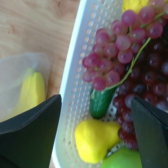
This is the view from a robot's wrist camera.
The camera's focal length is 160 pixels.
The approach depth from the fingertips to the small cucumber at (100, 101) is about 5.7 centimetres.
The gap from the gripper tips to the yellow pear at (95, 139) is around 11.8 centimetres.
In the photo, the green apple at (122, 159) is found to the right of the gripper.
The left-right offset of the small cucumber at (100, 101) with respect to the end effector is 0.9 centimetres right.
